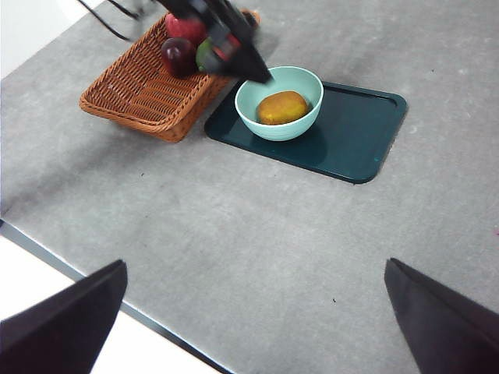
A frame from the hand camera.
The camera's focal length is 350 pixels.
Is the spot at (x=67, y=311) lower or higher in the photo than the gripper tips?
lower

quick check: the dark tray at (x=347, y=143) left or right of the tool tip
right

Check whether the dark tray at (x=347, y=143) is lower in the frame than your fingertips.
no

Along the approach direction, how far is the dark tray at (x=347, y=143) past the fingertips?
approx. 35.9 cm

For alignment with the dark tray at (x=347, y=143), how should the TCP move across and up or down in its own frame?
right: 12.3 cm, down: 4.6 cm

